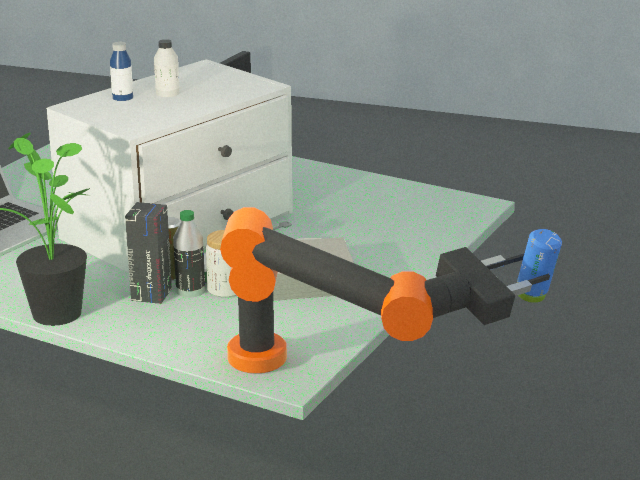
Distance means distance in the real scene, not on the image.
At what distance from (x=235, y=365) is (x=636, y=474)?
1.566 meters

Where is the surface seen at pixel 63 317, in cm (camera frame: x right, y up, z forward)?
(-52.9, -16.0, 275.7)

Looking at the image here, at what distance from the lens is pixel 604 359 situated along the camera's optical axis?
13.965 ft

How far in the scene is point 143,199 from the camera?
9.478 ft

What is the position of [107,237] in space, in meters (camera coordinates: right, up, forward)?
(-0.476, 0.006, 2.995)

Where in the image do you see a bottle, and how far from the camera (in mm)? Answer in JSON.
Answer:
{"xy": [121, 73], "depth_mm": 3013}

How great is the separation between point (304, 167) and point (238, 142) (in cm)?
51.1

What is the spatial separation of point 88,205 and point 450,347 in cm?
167.7

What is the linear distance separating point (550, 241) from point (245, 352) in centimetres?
62.3

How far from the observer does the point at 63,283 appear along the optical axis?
106.70 inches

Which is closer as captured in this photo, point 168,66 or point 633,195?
point 168,66

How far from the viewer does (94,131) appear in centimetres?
289.8

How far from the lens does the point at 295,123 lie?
6185 mm

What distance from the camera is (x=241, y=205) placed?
10.214 feet

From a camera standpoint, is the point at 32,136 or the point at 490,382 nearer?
the point at 490,382

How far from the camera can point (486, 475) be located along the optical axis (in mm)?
3694

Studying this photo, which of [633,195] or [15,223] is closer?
[15,223]

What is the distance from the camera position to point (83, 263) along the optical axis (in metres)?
2.734
